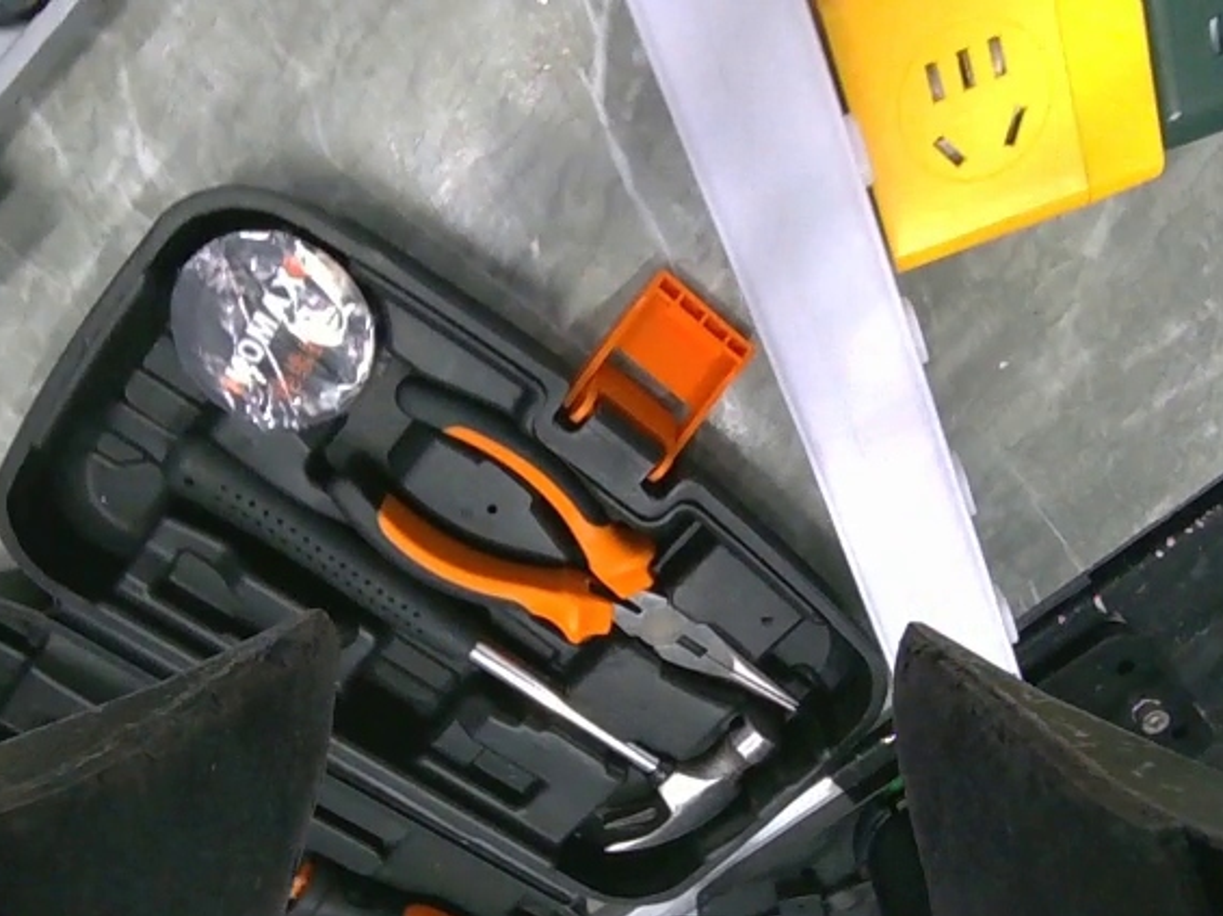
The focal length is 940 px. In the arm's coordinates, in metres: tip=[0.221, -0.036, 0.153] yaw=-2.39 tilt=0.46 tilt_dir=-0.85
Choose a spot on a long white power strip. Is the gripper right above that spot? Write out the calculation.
Long white power strip: at (734, 48)
Where the gripper would land: (627, 408)
Gap right in the picture ≈ 0.021 m
Gap up in the picture ≈ 0.087 m
Picture right, in the arm's axes = (cos(yaw), sin(yaw)) = (cos(-2.39), sin(-2.39)) = (-0.731, -0.683)
Picture up, in the arm's axes = (-sin(yaw), cos(yaw)) = (0.683, -0.731)
Move = gap right × picture right + gap up × picture up = 0.021 × (-0.731, -0.683) + 0.087 × (0.683, -0.731) = (0.044, -0.078) m
New position = tip + move = (0.221, -0.036) + (0.044, -0.078) = (0.265, -0.114) m
Distance to move = √(0.044² + (-0.078)²) = 0.090 m
Lined up (within 0.02 m)? 0.090 ≥ 0.02, so no
